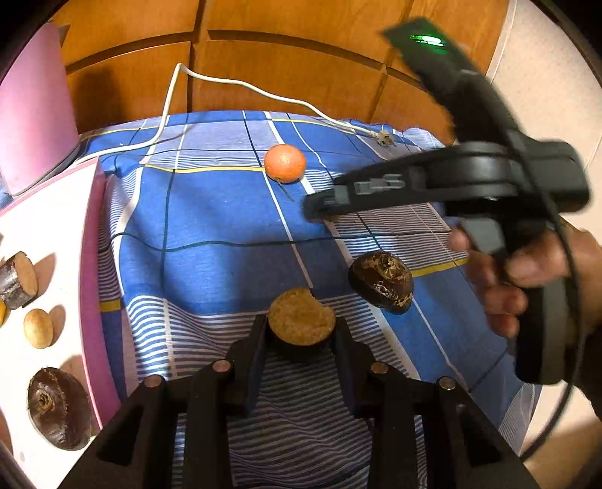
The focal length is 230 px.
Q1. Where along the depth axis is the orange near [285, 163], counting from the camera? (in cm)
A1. 20.0 centimetres

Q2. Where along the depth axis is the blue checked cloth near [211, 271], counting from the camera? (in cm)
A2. 13.8 centimetres

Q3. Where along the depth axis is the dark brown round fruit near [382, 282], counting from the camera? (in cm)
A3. 13.7 centimetres

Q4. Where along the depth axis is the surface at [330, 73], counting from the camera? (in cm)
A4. 34.0 centimetres

